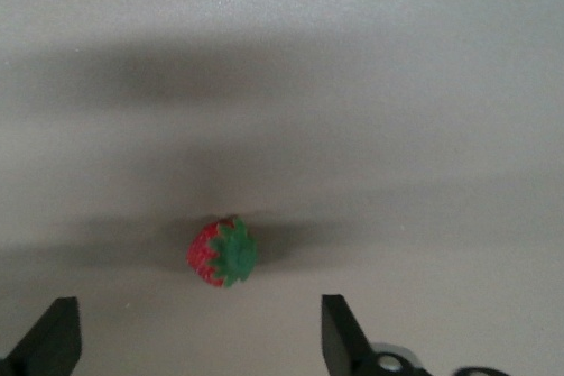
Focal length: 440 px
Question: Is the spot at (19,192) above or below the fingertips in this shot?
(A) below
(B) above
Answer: B

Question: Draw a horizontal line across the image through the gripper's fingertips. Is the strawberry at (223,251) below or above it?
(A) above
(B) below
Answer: A

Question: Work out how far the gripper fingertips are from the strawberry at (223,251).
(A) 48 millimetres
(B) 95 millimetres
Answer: A

